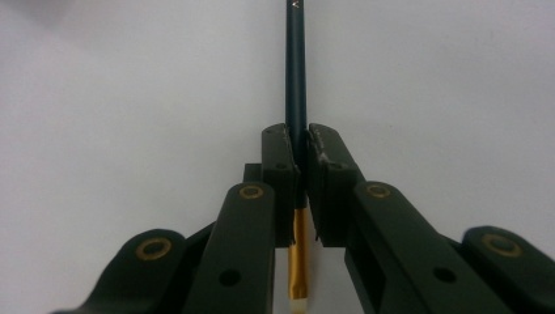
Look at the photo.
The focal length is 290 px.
The range from the camera to the dark paintbrush at pixel 295,59 is 10.4 centimetres.
The surface at 317,140 lies at roughly 8.9 centimetres from the camera.
Along the optical axis, the surface at 107,37 is offset behind the surface at 306,285 by 2.4 centimetres.
From the look of it, the surface at 488,21 is 11.3 centimetres from the camera.
Between the surface at 317,140 and the dark paintbrush at pixel 295,59, the distance is 3.5 centimetres.
Measured from the camera, the surface at 148,130 is 12.5 centimetres away.
In this photo, of the surface at 330,134 and the surface at 169,110, the one closer to the camera is the surface at 330,134.
